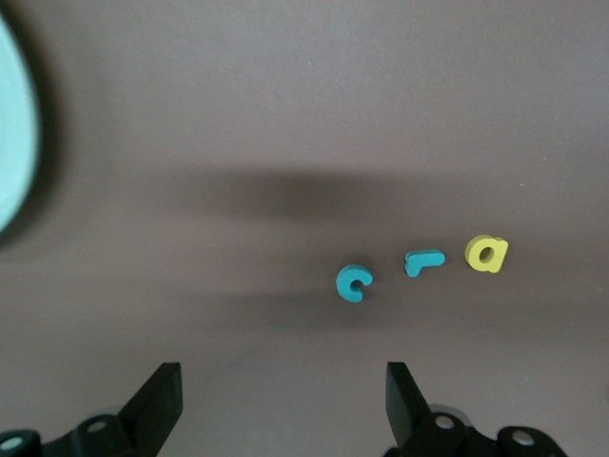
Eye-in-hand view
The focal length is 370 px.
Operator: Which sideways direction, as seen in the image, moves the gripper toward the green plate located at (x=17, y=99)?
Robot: Left.
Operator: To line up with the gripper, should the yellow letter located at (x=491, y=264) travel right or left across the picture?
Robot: Left.
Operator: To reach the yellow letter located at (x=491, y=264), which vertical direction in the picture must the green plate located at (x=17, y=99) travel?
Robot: Down.
